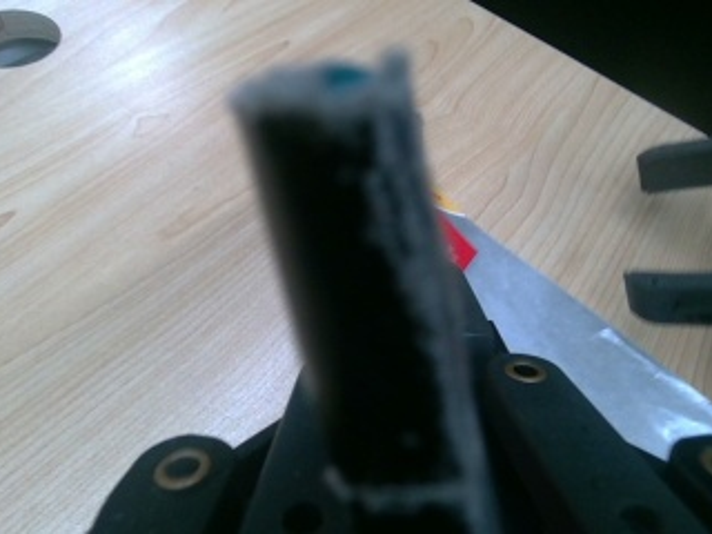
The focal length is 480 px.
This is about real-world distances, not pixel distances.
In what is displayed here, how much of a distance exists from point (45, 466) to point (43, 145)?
0.145m

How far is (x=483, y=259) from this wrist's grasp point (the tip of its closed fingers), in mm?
124

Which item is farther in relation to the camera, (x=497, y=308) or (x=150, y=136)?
(x=150, y=136)

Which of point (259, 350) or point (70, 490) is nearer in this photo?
point (70, 490)

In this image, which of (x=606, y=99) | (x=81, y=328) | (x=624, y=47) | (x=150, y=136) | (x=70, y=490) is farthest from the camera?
(x=624, y=47)

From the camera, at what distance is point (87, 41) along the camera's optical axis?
26.2cm

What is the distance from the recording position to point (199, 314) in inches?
7.54

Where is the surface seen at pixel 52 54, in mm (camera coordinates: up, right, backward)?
(112, -161, -253)

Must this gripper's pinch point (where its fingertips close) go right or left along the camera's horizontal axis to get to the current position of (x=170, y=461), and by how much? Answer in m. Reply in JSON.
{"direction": "left", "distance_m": 0.032}

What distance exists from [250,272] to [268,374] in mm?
45

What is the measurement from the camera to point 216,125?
0.244 m

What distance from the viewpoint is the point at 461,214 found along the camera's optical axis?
23.8 centimetres

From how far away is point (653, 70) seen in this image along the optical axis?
0.332 metres

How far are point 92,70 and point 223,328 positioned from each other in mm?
166

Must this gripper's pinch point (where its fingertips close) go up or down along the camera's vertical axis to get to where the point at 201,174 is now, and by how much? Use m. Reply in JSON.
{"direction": "up", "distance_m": 0.051}

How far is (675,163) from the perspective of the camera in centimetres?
23.1

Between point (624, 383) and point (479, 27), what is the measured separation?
0.799 ft

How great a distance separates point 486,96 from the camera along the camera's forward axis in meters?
0.288

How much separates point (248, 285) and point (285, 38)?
6.61 inches

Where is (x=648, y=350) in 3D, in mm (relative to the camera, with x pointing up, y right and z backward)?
(-37, 131, -215)

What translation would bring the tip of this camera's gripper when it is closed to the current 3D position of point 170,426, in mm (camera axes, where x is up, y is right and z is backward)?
(-48, -75, -55)

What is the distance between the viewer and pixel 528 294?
220 mm

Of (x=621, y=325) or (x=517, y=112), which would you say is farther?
(x=517, y=112)

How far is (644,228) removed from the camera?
0.253 m

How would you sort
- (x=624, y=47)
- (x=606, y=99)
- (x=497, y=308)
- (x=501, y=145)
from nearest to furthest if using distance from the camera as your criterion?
1. (x=497, y=308)
2. (x=501, y=145)
3. (x=606, y=99)
4. (x=624, y=47)

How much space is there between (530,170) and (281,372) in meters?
0.173

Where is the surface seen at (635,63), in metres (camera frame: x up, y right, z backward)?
(0.141, 0.194, -0.333)
